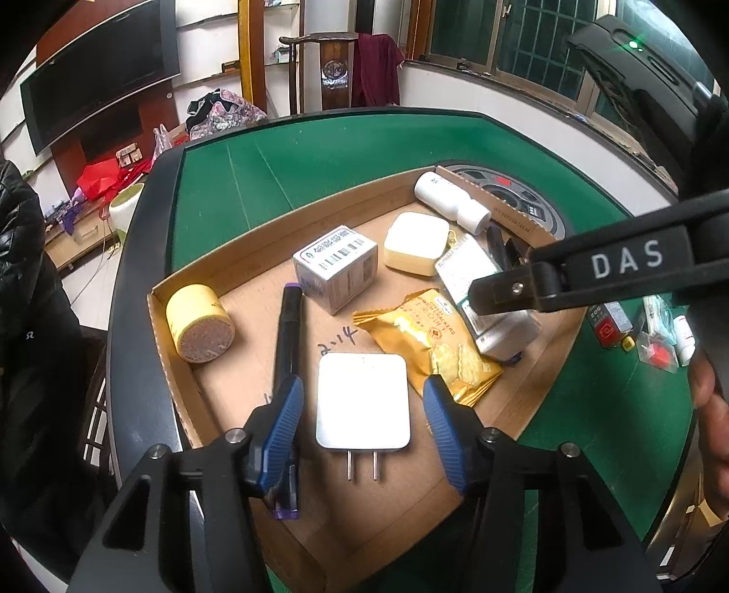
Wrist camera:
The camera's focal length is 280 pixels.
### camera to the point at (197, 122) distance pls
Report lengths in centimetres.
123.6 cm

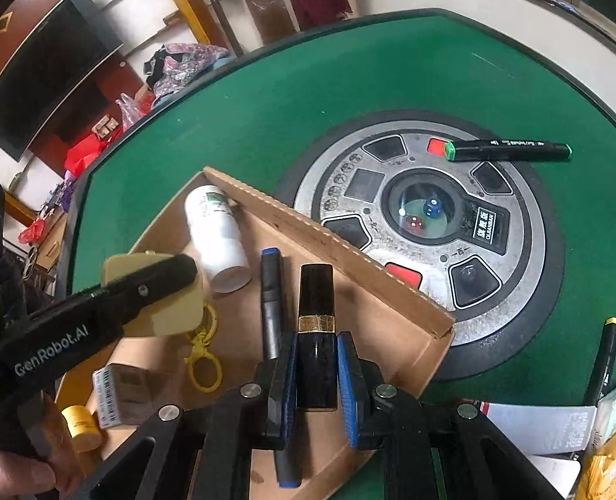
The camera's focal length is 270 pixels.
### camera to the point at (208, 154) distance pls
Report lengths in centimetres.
24.8 cm

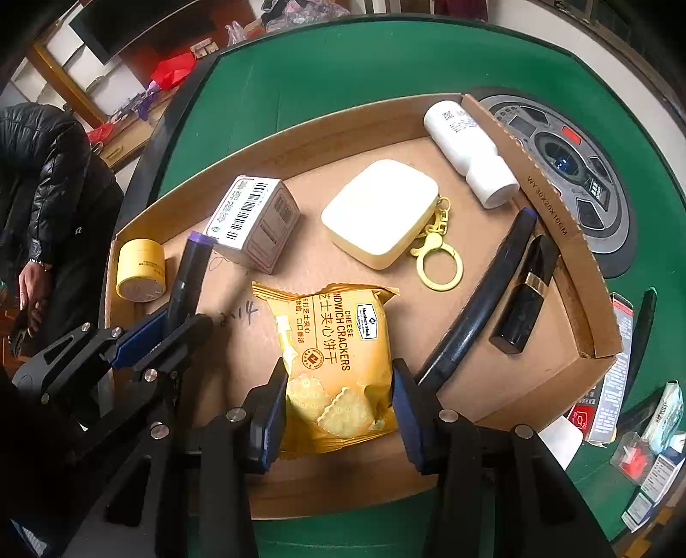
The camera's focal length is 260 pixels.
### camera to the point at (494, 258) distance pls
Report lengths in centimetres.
12.5 cm

